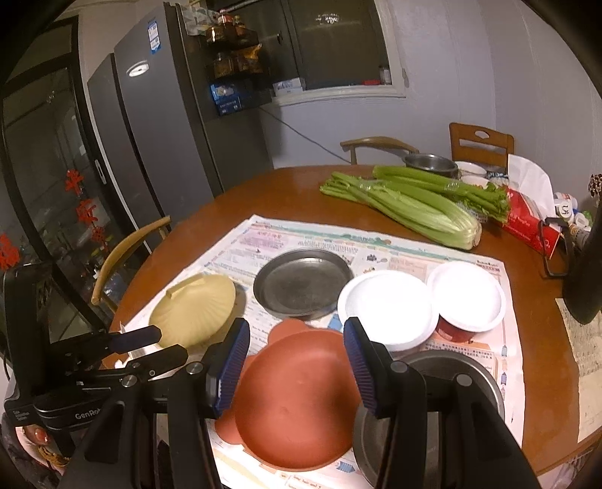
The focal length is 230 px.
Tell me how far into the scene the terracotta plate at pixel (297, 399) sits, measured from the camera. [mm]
210
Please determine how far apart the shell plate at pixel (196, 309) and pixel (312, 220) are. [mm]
292
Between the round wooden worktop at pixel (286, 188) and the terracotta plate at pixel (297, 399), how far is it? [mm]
571
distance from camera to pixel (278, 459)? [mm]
153
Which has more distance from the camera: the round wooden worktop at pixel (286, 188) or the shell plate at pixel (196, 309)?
round wooden worktop
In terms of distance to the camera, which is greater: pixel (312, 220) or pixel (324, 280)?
pixel (312, 220)
